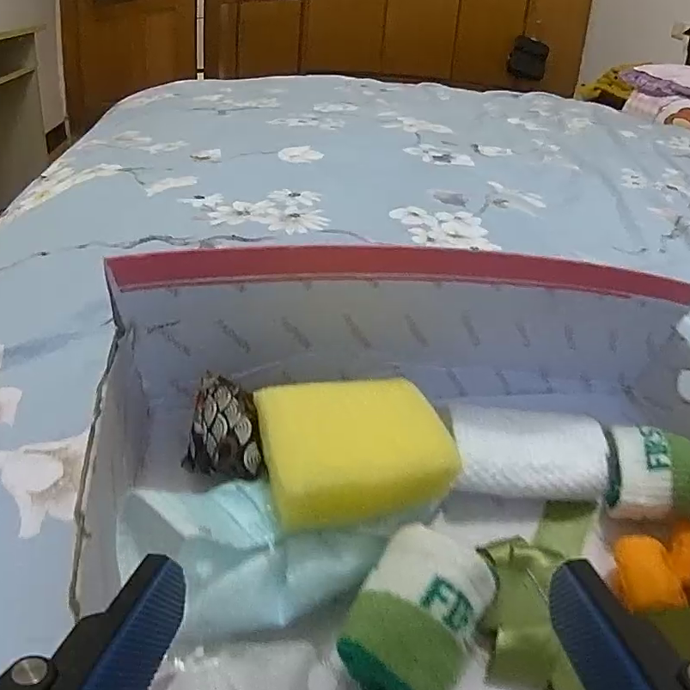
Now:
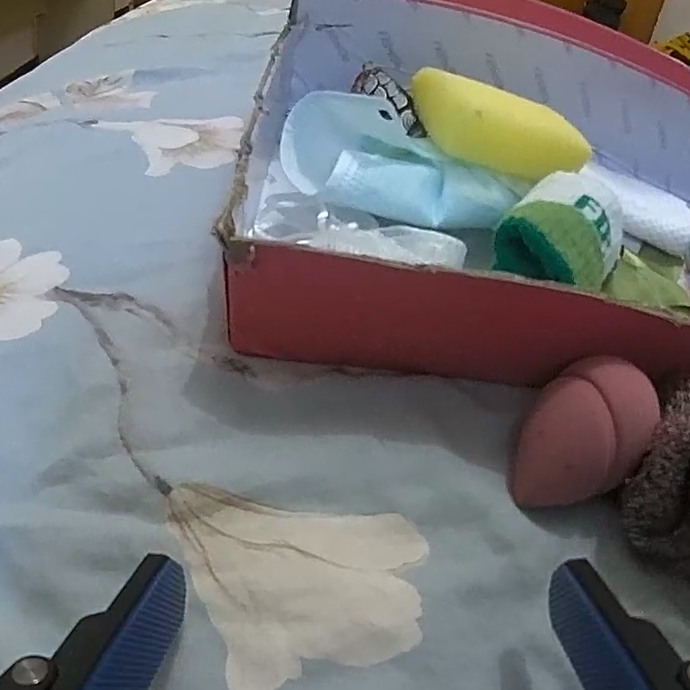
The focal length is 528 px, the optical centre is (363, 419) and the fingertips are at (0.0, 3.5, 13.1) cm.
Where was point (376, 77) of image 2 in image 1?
[215, 399]
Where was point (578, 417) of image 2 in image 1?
out of view
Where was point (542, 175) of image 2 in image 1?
[397, 526]
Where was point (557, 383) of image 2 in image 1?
out of view
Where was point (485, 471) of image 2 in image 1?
out of view
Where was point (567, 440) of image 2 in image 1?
out of view
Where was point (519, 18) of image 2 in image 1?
[370, 270]
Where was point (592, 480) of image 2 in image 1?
out of view
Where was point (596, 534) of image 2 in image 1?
out of view
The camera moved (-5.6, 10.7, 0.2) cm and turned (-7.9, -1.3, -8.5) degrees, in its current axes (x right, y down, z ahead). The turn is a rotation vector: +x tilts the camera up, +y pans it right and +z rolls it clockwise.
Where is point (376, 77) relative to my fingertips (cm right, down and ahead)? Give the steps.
Match in image 1: (215, 399)
Lens distortion: too large to triangulate
Depth ≈ 19.9 cm
Right of the camera ≈ 0.6 cm
Down from the camera ≈ -15.2 cm
Offset = (right, down, depth) - fingertips = (0.6, -15.2, 19.9) - (0.0, 3.5, 13.1) = (0.6, -18.7, 6.8) cm
Between the fingers? no
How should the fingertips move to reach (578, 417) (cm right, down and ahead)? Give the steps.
Match in image 1: out of view, so can't triangulate
Depth ≈ 13.7 cm
Right of the camera ≈ 5.9 cm
Down from the camera ≈ -0.1 cm
Offset = (right, down, depth) - fingertips = (5.9, -0.1, 13.7) - (0.0, 3.5, 13.1) = (5.9, -3.6, 0.6) cm
Between the fingers? no
